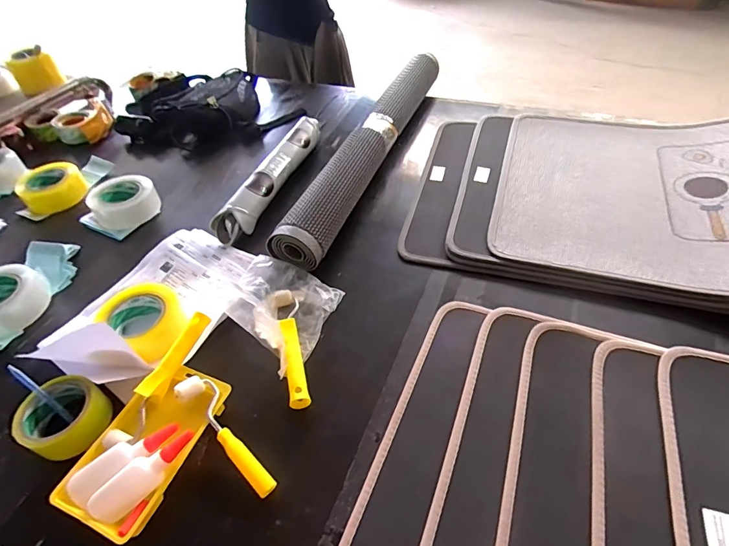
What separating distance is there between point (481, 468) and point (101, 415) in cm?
45.5

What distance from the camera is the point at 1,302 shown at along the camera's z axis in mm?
568

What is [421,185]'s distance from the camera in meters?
0.859

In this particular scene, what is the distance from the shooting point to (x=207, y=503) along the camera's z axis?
0.492 meters

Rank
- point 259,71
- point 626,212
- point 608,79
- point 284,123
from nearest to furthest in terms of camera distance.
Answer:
point 626,212
point 284,123
point 259,71
point 608,79

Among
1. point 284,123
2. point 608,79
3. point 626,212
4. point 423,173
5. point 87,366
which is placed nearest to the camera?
point 87,366

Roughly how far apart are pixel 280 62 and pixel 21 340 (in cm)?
96.6

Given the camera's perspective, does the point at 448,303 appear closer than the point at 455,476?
No

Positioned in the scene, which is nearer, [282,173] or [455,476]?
[455,476]

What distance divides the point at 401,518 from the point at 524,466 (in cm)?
15.4

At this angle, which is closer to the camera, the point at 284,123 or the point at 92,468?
the point at 92,468

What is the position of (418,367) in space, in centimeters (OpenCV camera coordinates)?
(7.6, 13.3, 60.0)

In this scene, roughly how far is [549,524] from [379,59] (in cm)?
196.1

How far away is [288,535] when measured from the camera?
46.6cm

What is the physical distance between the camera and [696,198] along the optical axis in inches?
29.92

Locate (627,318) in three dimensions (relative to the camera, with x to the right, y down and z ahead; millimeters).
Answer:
(393, 68, 641)

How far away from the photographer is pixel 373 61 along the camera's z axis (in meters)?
1.933

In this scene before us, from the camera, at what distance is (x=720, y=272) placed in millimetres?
655

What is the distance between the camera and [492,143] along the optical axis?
35.70 inches

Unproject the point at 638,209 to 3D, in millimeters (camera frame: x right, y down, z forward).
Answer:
(483, -111, 757)

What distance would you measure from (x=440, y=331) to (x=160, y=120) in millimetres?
724

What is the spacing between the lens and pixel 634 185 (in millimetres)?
800

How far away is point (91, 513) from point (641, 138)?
1.084 metres
